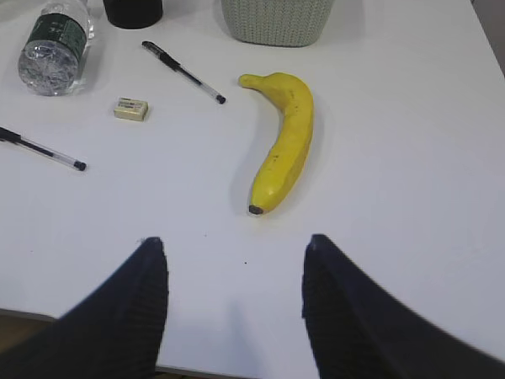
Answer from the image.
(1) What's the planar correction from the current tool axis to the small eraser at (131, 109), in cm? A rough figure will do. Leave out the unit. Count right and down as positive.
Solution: [-11, 6]
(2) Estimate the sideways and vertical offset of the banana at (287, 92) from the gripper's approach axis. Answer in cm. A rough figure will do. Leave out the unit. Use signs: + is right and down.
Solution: [6, 4]
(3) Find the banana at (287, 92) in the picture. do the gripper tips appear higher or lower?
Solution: lower
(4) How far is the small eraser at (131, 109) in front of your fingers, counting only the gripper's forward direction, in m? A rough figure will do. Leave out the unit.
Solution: 0.34
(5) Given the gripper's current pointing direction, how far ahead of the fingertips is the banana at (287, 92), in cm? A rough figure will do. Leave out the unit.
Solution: 33
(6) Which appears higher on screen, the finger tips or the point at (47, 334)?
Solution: the finger tips
